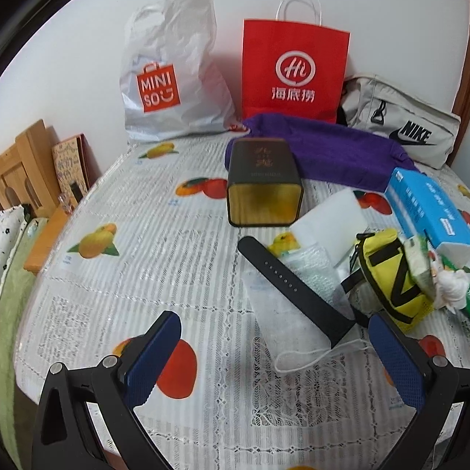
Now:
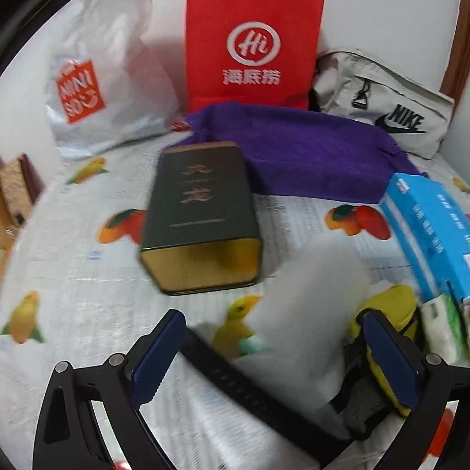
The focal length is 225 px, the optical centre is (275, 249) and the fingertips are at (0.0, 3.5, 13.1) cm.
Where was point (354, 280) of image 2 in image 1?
[358, 219]
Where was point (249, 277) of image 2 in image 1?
[289, 221]
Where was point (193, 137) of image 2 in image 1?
[250, 135]
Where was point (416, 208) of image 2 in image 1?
[407, 189]
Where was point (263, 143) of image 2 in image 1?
[301, 145]
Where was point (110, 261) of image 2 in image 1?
[187, 206]
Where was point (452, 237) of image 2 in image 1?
[433, 208]
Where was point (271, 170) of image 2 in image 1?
[307, 160]
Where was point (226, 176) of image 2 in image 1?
[281, 155]
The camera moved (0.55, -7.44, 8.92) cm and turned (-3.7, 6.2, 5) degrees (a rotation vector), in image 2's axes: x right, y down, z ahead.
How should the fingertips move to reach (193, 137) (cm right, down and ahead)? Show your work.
Match in image 1: (250, 135)
Lens distortion: too large to triangulate
Estimated depth ≈ 24.6 cm
Right of the camera ≈ -10.4 cm
Down from the camera ≈ -14.1 cm
Offset = (right, down, depth) − fingertips = (-10.4, -14.1, 24.6) − (0.0, 3.5, 13.1) = (-10.4, -17.6, 11.5) cm
Between the fingers? no
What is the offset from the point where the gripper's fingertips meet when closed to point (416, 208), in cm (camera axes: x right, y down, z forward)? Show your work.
Match in image 1: (407, 189)
Lens distortion: too large to triangulate
Estimated depth ≈ 19.2 cm
Right of the camera ≈ 14.2 cm
Down from the camera ≈ -4.1 cm
Offset = (right, down, depth) − fingertips = (14.2, -4.1, 19.2) − (0.0, 3.5, 13.1) = (14.2, -7.6, 6.1) cm
Between the fingers? no
